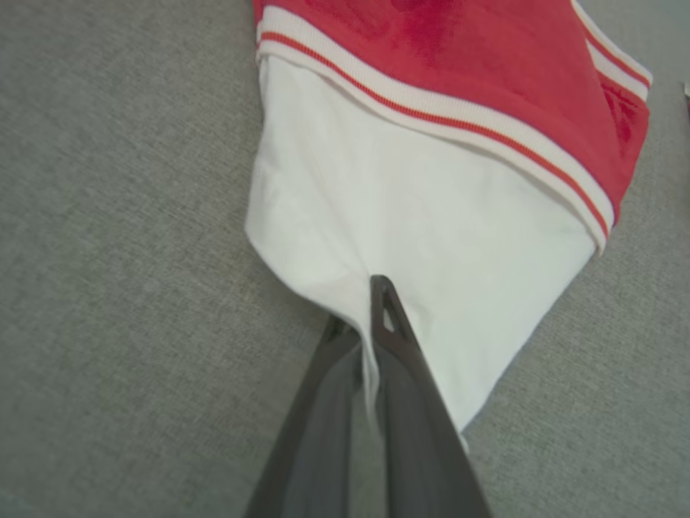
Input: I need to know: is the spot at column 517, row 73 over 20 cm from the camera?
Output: no
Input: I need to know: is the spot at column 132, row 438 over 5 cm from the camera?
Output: yes
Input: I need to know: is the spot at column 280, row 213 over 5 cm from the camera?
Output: yes
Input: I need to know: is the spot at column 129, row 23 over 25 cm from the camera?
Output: no
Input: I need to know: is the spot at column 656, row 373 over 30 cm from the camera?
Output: no
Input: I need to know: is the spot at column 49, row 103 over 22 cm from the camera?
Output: no
